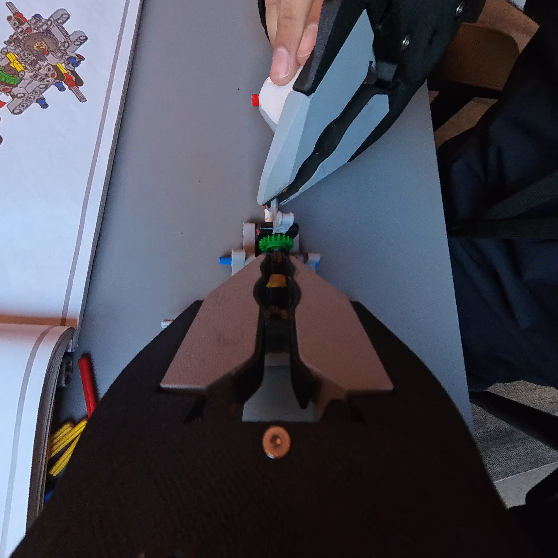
Q: Out of the spot at (x=508, y=475) and the spot at (x=478, y=264), which one is the farther away?
A: spot at (x=508, y=475)
Q: Out of the spot at (x=464, y=184) and the spot at (x=89, y=23), which one is the farther away?
A: spot at (x=464, y=184)
Q: Out of the spot at (x=161, y=548) and the spot at (x=212, y=241), which one is the farther away?
A: spot at (x=212, y=241)
